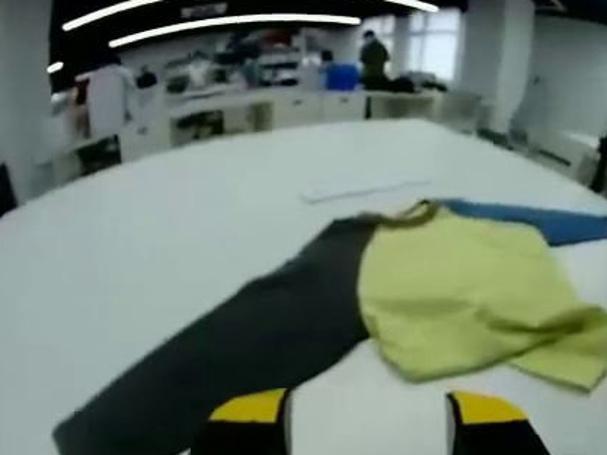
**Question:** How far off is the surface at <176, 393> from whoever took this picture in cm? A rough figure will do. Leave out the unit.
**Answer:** 21

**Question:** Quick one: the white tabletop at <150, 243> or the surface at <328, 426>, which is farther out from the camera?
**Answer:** white tabletop at <150, 243>

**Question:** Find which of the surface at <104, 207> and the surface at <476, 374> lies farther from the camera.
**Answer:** surface at <104, 207>

